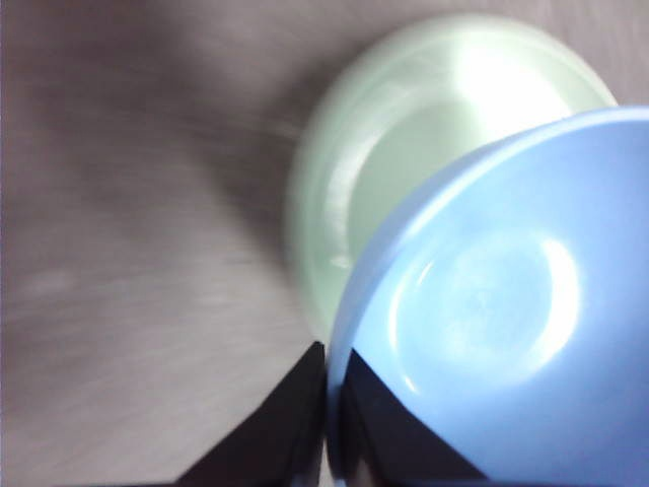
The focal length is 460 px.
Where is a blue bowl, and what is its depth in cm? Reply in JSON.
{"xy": [494, 304], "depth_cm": 16.8}
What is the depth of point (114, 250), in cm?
21.1
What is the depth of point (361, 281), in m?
0.104
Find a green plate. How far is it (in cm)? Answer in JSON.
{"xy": [451, 85], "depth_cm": 24.9}
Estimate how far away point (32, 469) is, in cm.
20.3
